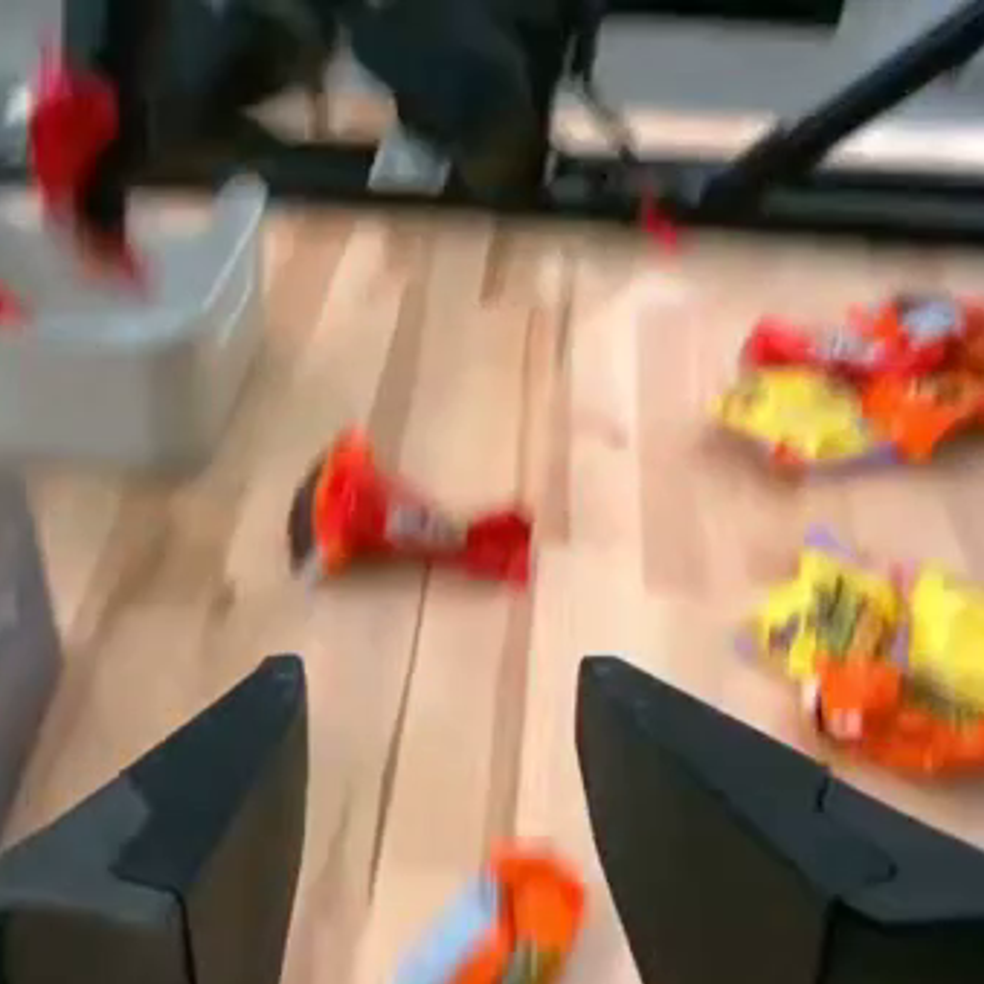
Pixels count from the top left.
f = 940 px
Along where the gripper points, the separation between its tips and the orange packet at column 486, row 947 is 5 inches.
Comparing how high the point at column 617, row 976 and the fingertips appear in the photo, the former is lower.
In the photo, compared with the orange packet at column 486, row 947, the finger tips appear higher.
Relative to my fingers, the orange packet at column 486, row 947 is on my right.
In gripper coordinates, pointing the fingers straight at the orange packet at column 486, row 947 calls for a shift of 1 inch to the right and 6 inches down.
